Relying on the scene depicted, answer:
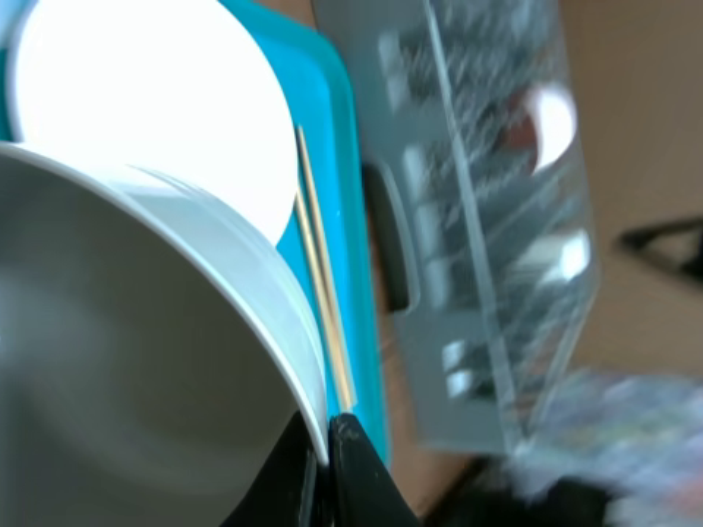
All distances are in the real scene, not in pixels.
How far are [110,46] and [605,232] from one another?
92.2 centimetres

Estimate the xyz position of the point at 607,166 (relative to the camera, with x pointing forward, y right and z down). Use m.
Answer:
(0.922, 0.481, -0.184)

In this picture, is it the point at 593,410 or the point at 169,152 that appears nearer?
the point at 169,152

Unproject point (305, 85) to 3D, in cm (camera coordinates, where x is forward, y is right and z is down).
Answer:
(39.9, -3.9, -15.0)

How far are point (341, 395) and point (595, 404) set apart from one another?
0.81 m

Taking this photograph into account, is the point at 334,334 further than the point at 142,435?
Yes

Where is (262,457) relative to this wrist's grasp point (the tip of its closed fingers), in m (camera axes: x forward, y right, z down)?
(0.036, -0.018, 0.020)

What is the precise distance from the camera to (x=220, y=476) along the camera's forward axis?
0.13 m

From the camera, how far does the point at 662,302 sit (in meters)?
0.91

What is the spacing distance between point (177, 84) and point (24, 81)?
0.311ft

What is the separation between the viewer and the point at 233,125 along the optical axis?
0.32 meters

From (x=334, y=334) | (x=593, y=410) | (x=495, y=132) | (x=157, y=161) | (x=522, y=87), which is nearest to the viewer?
(x=157, y=161)

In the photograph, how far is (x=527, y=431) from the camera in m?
0.52

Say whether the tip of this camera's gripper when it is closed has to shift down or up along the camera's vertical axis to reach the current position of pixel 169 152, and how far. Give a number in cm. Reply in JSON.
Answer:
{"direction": "up", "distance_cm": 10.0}

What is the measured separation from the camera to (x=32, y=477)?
0.12 m

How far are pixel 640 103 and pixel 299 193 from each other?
31.25 inches

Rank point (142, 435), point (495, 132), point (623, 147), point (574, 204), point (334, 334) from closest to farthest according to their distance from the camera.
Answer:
point (142, 435)
point (334, 334)
point (495, 132)
point (574, 204)
point (623, 147)

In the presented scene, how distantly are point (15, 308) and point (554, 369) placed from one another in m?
0.62

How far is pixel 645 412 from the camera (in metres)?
0.96

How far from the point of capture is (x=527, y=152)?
2.175ft

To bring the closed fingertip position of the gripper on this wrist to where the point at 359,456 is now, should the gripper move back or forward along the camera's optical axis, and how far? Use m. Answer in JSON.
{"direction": "back", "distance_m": 0.022}

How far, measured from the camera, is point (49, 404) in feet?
0.41

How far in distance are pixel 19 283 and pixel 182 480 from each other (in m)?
0.07

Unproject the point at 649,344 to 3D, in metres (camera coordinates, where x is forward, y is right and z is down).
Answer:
(0.936, 0.569, 0.156)

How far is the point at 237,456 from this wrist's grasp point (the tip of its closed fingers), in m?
0.05

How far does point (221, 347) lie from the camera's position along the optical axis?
0.12 metres
